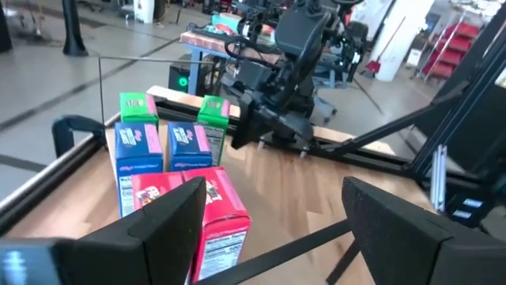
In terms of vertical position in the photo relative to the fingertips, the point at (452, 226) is further down.
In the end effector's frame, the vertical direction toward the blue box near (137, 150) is down.
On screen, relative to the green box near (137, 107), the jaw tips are lower.
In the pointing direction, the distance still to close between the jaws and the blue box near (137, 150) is 13.0 cm.
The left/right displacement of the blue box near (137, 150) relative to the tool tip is 12.2 cm to the left.
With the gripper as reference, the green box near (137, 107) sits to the left.
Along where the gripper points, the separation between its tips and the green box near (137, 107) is 21.0 cm.
